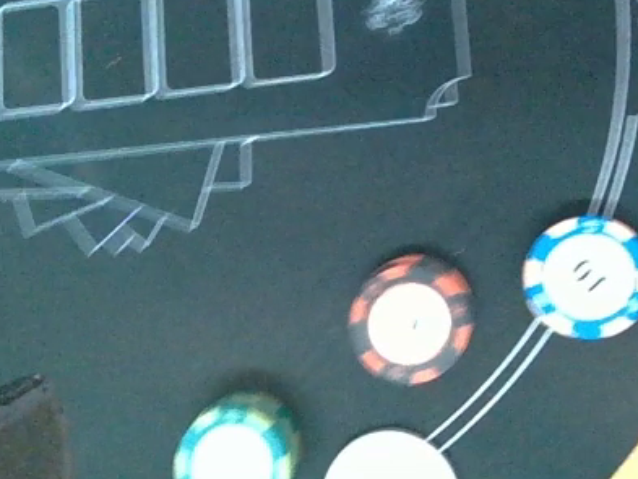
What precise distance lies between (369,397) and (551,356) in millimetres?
66

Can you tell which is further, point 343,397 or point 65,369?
point 65,369

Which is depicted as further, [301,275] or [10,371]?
[10,371]

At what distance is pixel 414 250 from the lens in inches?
9.00

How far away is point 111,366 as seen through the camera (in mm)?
252

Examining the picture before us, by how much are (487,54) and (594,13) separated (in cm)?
4.1

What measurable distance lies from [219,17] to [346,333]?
13.1 cm

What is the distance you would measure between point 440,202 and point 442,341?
49 mm

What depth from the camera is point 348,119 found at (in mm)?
235

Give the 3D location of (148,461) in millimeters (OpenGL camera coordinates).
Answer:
(-63, -83, -248)

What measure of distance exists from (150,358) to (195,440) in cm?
4.0

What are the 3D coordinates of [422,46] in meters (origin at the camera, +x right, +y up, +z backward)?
(0.038, 0.072, -0.230)

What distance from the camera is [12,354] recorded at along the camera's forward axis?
26.1cm

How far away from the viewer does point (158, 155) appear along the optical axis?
250 millimetres

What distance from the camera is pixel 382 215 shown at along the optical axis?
23.1 cm

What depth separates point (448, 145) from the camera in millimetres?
227

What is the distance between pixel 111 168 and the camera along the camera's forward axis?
0.254 meters

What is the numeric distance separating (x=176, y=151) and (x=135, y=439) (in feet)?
0.360

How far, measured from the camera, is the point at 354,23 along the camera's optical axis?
9.26 inches

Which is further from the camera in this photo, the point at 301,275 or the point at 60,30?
the point at 60,30

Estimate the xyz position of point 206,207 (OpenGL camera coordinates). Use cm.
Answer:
(-4.2, 1.3, -24.6)
